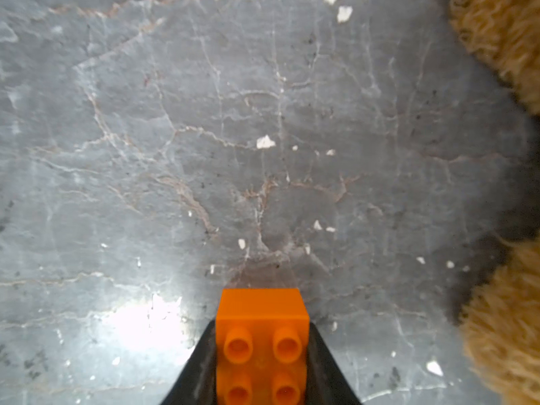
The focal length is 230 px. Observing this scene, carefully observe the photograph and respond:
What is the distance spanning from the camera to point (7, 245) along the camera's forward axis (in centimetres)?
8.5

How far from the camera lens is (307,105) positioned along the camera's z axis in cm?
8.6

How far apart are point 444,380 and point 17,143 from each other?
0.652 feet

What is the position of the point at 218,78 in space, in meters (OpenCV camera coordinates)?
(-0.019, -0.042, 0.083)

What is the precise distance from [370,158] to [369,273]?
0.044 meters

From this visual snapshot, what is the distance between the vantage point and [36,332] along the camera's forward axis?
0.091m

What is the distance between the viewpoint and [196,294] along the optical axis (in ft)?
0.303

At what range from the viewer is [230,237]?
0.090 meters

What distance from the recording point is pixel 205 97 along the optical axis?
0.083 m

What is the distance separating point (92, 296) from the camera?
0.296 feet

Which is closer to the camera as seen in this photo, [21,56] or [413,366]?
[21,56]

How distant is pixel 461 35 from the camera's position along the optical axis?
0.085 meters

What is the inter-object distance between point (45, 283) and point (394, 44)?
6.28 inches

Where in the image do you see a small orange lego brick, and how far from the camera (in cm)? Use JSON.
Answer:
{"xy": [262, 336], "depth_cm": 7.4}

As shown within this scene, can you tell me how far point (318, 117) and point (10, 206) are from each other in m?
0.121

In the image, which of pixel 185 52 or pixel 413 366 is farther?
pixel 413 366

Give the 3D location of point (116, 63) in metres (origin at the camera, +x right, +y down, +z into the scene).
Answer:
(-0.055, -0.046, 0.080)
